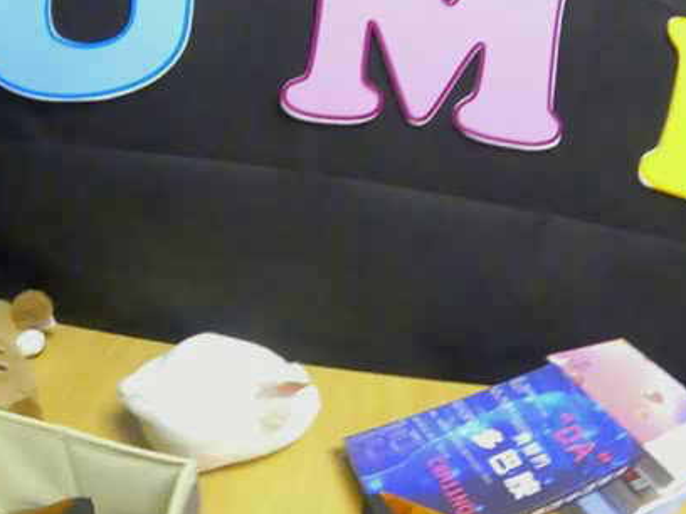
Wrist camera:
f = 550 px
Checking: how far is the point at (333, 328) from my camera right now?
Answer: 0.751 m
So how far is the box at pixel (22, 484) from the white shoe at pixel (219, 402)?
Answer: 0.184 m
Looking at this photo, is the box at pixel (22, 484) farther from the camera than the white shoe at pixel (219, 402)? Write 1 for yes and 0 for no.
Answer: 0
